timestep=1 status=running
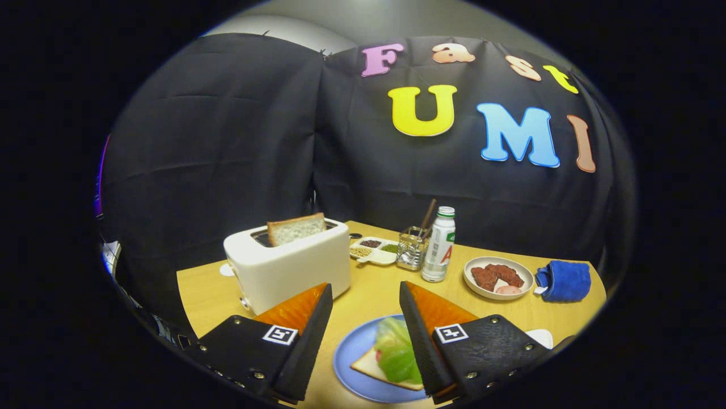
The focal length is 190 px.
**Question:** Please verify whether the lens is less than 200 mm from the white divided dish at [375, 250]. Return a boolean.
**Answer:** false

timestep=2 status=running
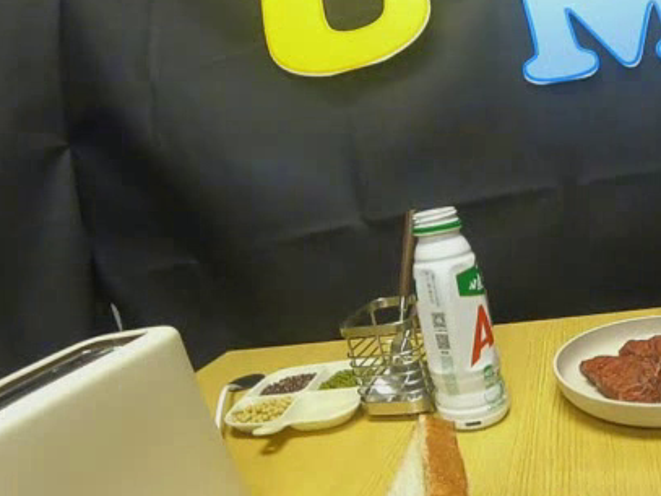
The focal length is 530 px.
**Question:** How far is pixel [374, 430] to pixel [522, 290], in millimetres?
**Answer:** 391

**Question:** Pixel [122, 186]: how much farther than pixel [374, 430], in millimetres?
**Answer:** 493

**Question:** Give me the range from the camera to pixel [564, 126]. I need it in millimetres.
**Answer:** 701

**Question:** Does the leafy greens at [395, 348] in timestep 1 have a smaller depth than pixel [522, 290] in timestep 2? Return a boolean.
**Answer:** true

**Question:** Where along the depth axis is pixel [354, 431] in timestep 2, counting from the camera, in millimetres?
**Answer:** 468

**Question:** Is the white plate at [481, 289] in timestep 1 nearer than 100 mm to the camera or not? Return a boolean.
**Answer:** false

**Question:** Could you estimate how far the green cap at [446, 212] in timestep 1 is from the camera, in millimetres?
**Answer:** 373

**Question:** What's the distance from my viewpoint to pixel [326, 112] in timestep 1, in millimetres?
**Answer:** 876

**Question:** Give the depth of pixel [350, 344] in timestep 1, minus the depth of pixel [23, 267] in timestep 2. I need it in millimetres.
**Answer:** -665

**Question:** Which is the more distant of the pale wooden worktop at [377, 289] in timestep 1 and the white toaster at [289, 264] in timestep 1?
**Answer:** pale wooden worktop

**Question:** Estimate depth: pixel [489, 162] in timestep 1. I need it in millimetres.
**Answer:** 591

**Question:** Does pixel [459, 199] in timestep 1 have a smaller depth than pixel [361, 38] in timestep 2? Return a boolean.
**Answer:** true

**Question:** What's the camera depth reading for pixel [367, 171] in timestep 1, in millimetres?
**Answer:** 832

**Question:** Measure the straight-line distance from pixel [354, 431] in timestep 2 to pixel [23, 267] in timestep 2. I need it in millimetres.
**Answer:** 731

